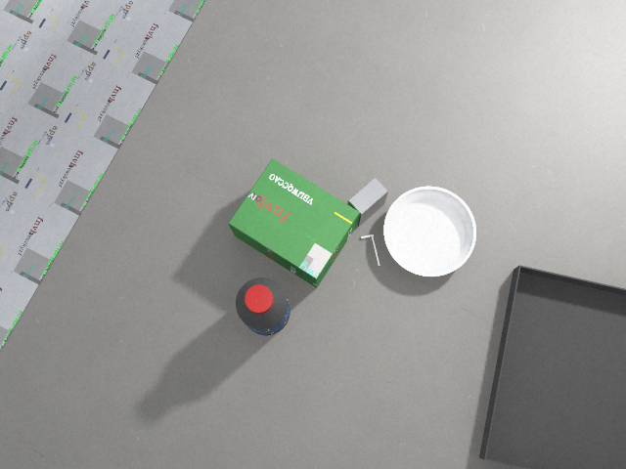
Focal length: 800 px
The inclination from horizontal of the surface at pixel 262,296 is 0 degrees.
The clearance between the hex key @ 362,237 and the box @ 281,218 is 1.1 cm.
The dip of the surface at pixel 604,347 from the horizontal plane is 0 degrees.
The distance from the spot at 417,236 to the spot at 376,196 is 8.9 cm.
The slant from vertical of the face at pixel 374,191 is 90 degrees.
